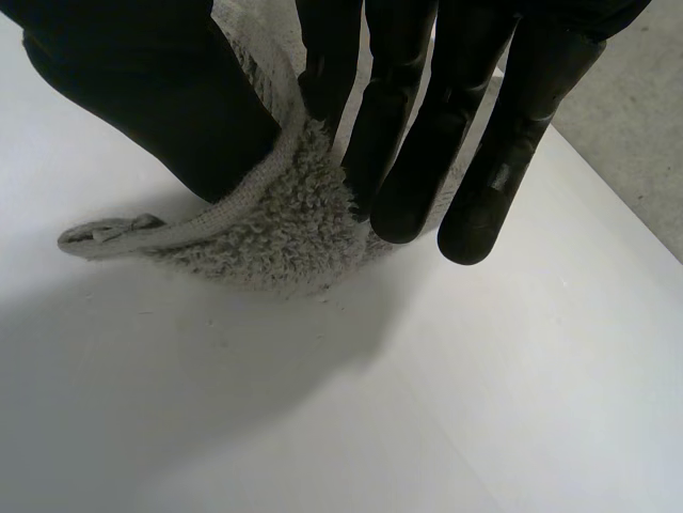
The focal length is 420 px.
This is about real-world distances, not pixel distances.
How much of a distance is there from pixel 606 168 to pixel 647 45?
148mm

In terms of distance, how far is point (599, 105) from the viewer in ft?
1.788

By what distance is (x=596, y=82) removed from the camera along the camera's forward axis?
0.540 meters

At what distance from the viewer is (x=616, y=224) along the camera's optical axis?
48.5cm

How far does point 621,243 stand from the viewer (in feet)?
1.523

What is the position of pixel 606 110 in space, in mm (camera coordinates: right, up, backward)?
(350, 185, -541)

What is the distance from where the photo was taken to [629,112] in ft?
1.732

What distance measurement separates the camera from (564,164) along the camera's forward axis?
51.5cm

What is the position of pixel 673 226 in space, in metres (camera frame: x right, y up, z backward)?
(0.430, 0.034, -0.532)

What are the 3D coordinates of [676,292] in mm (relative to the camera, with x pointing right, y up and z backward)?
(376, -44, -462)

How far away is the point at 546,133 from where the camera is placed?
550mm

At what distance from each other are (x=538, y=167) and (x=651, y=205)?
192mm

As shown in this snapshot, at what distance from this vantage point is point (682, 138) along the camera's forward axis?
0.504 m

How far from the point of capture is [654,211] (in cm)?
54.0
